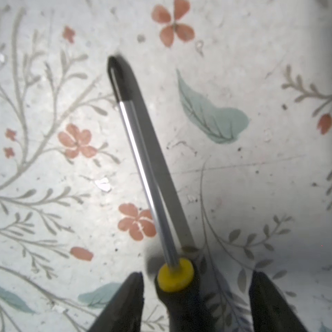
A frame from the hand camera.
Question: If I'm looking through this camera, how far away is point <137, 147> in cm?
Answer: 8 centimeters

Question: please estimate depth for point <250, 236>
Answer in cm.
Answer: 9 centimeters

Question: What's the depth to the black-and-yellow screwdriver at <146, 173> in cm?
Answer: 9 centimeters

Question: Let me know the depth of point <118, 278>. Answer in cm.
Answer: 11 centimeters

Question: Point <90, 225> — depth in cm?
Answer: 10 centimeters

